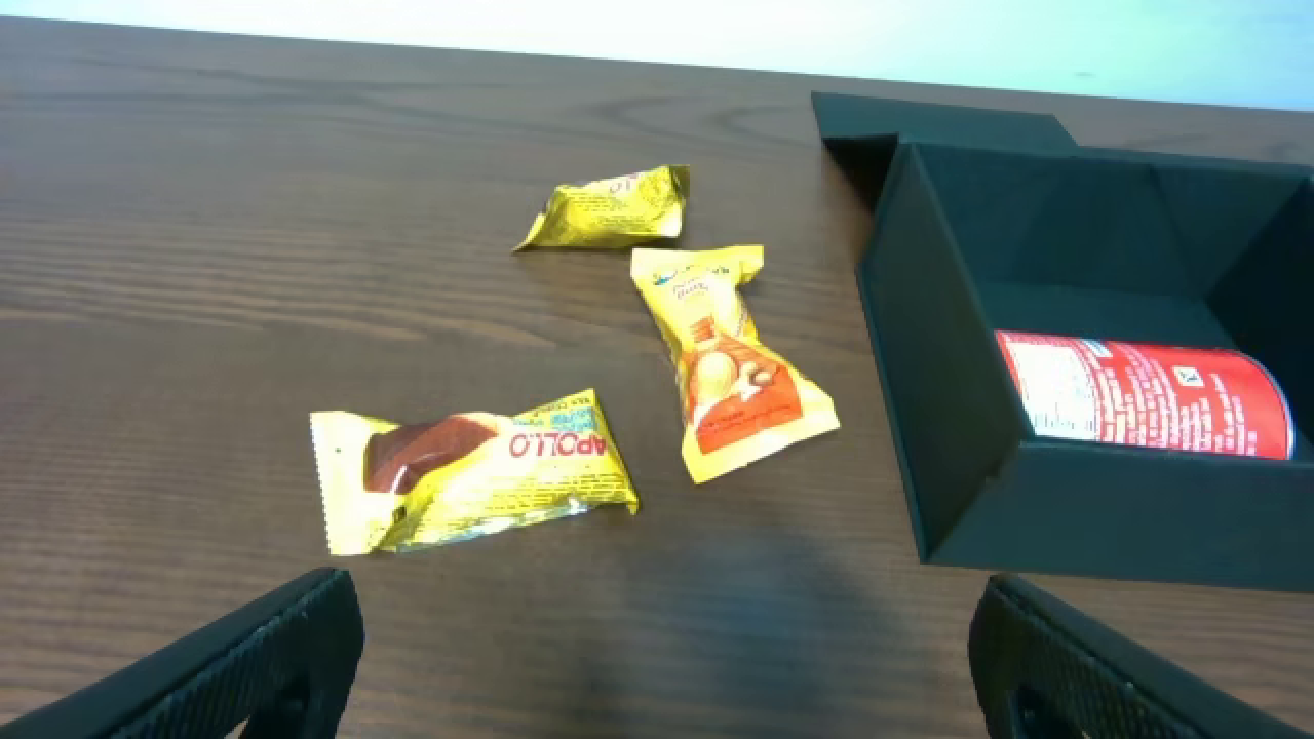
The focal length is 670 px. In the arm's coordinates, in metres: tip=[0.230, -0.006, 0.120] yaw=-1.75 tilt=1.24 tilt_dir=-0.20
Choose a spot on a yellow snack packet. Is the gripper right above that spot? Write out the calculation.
Yellow snack packet: pixel (754, 407)
Spot straight below the gripper: below the picture
Error right in the picture ≈ 0.047 m
Error up in the picture ≈ 0.140 m
Picture right, in the arm's axes = (cos(yaw), sin(yaw)) = (cos(-1.75), sin(-1.75)) = (-0.178, -0.984)
Picture up, in the arm's axes = (-sin(yaw), cos(yaw)) = (0.984, -0.178)
Move = error right × picture right + error up × picture up = 0.047 × (-0.178, -0.984) + 0.140 × (0.984, -0.178) = (0.129, -0.071) m
Target = tip + move = (0.230, -0.006) + (0.129, -0.071) = (0.359, -0.077) m
Distance to move = √(0.129² + (-0.071)²) = 0.147 m
Lined up (within 0.02 m)? 0.147 ≥ 0.02, so no
